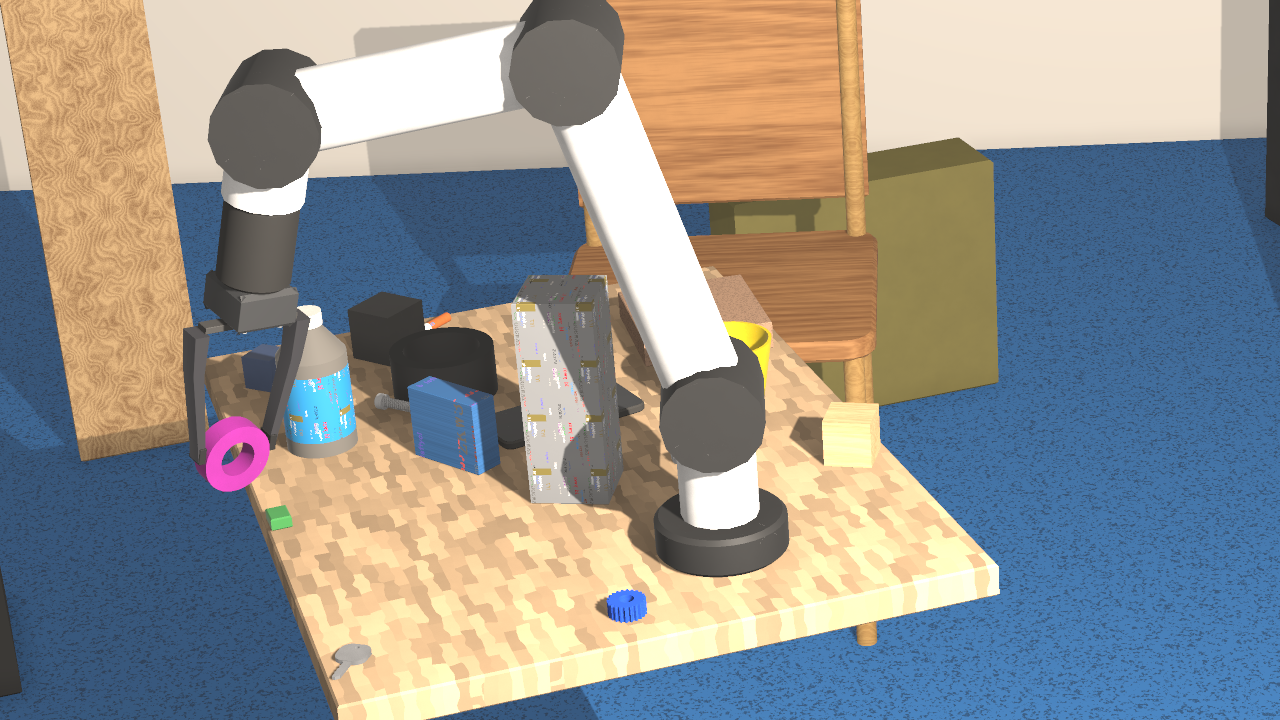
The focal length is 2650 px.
Quick one: depth of the cube @ [383, 325] in centimetres? Around 268 cm.
Range to point [682, 481] in centimetres? Around 223 cm.
Does the gap between the lens and the key @ [350, 657] exceed 100 cm? yes
what depth is the block @ [851, 434] at
[centimetres] The depth is 239 cm.
